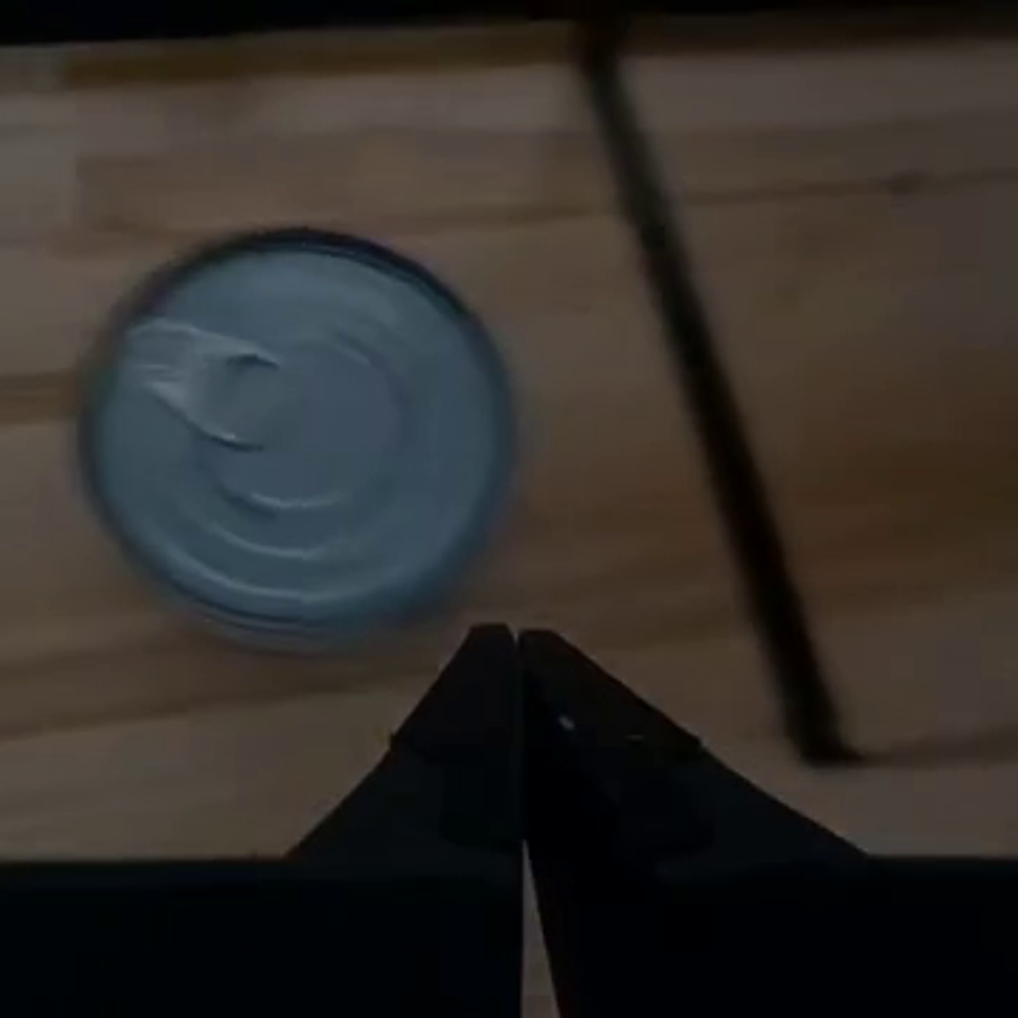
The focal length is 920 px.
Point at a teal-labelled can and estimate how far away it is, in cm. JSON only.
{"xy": [298, 422], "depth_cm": 18.3}
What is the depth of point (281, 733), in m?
0.194
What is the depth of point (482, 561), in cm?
21.0
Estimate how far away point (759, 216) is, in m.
0.251
